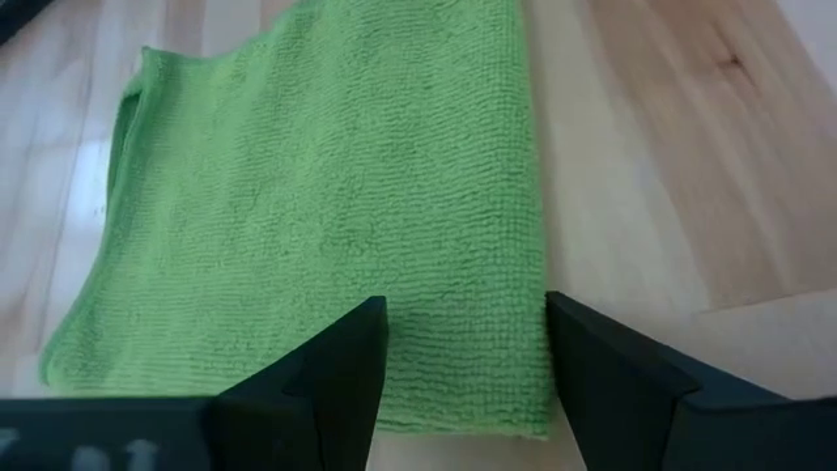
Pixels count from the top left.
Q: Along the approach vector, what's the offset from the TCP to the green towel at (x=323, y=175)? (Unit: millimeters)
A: 50
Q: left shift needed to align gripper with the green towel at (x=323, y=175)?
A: Yes.
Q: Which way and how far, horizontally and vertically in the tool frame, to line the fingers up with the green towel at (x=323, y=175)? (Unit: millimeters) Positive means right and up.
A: [-45, 26]
